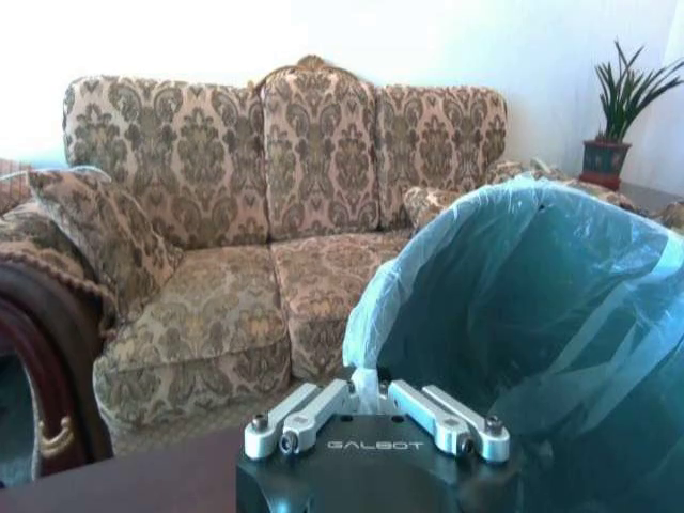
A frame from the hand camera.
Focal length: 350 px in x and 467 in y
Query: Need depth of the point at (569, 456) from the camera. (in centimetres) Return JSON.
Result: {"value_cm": 27.5}
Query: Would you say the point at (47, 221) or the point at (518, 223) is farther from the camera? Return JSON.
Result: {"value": "point at (47, 221)"}
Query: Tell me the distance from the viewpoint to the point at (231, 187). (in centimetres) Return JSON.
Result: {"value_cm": 150.6}
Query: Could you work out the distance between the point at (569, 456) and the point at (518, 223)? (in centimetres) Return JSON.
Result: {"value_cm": 15.0}
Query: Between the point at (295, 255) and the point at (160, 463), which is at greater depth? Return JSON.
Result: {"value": "point at (295, 255)"}
